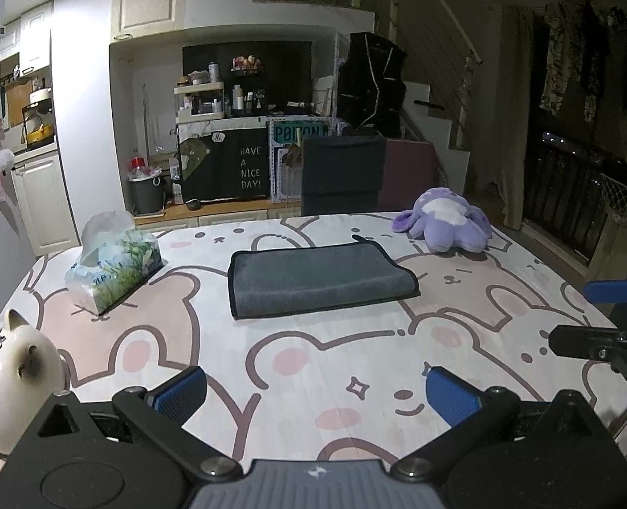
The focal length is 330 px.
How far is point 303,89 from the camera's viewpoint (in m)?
2.351

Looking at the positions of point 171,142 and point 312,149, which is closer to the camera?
point 312,149

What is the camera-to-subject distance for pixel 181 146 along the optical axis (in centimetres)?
204.3

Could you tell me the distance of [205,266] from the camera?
1.967ft

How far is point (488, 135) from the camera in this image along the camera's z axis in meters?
2.777

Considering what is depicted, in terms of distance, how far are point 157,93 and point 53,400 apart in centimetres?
263.5

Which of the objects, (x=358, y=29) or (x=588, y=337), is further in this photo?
(x=358, y=29)

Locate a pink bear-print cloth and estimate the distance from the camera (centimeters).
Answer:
(317,359), 40.8 centimeters

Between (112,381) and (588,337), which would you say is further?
(112,381)

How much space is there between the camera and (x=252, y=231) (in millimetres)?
732

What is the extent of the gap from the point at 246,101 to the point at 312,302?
1928 millimetres

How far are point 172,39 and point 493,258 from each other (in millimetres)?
2278

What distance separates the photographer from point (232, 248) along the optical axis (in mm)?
662

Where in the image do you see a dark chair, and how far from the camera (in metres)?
(342, 176), 1.429 metres

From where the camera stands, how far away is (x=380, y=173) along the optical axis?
1.482m

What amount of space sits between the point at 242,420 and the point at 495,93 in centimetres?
339.1

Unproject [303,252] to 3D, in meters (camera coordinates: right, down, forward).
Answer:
(-0.018, -0.005, 0.638)

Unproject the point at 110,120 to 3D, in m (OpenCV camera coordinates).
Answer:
(-1.277, -0.891, 1.713)

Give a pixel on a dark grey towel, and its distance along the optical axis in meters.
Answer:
(319,279), 0.548 meters

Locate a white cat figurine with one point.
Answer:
(14, 368)

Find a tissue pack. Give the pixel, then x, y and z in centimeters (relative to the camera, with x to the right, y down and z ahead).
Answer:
(115, 265), at (-32.6, 1.1, 47.8)

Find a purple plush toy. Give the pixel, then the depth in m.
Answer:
(446,228), 0.654 m

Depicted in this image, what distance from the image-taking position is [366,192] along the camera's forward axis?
150.6 cm
